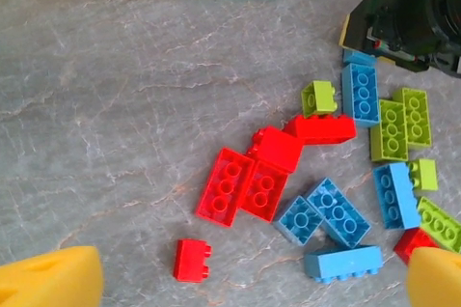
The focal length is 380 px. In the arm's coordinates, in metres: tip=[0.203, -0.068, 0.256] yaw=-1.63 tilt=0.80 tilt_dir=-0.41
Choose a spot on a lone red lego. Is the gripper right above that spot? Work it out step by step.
Lone red lego: at (191, 260)
Where the gripper would land: (160, 246)
Offset right in the picture ≈ 0.022 m
Offset up in the picture ≈ -0.010 m
Picture right, in the arm's axes = (cos(yaw), sin(yaw)) = (cos(-1.63), sin(-1.63)) = (-0.059, -0.998)
Picture up, in the arm's axes = (-sin(yaw), cos(yaw)) = (0.998, -0.059)
Move = offset right · picture right + offset up · picture up = 0.022 · (-0.059, -0.998) + (-0.010) · (0.998, -0.059) = (-0.011, -0.021) m
Goal = tip + move = (0.203, -0.068) + (-0.011, -0.021) = (0.192, -0.089) m
Length of the move = √((-0.011)² + (-0.021)²) = 0.024 m
Lined up (within 0.02 m)? 0.024 ≥ 0.02, so no
